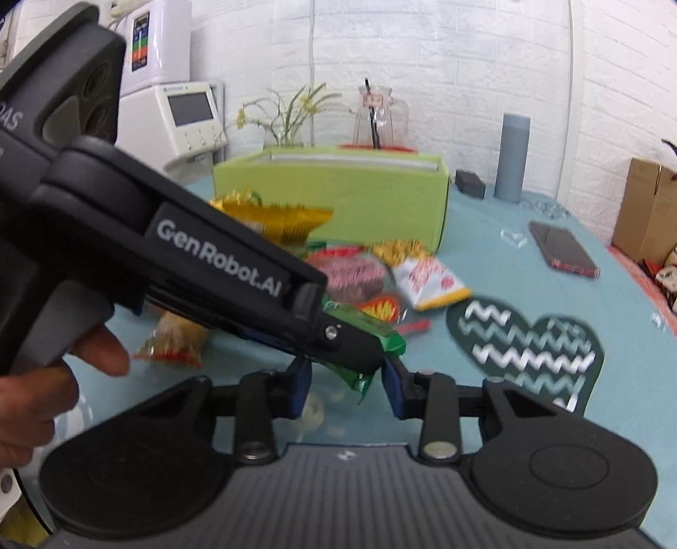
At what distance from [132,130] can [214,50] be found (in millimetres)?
362

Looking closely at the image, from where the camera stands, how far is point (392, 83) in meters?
0.69

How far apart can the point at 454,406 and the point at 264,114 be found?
945mm

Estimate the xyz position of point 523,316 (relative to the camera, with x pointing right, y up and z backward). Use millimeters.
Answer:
(164, -37, -245)

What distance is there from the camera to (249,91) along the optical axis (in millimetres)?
808

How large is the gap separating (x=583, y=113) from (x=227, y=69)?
40.03 inches

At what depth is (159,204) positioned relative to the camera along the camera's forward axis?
0.06m

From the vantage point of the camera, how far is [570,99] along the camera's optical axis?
0.54m

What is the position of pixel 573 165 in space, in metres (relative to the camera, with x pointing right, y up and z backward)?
(0.604, 0.287, -0.616)

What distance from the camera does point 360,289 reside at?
0.790 ft

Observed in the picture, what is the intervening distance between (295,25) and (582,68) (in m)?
0.77

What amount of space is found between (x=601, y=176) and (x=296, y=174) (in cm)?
80.2

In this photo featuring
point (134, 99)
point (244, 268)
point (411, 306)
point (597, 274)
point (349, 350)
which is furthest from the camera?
point (134, 99)

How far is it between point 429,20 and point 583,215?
65.8cm

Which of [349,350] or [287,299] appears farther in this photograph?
[349,350]

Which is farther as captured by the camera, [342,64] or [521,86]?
[342,64]

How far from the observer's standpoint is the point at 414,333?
234 millimetres

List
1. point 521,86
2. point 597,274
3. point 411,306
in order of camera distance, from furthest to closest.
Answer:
point 521,86 > point 597,274 > point 411,306

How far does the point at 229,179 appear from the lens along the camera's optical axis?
0.37 meters

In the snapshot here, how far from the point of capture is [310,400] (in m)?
0.18

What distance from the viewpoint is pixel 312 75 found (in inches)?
29.08

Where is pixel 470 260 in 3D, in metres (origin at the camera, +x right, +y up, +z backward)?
(0.150, 0.017, -0.339)

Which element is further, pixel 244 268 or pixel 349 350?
pixel 349 350
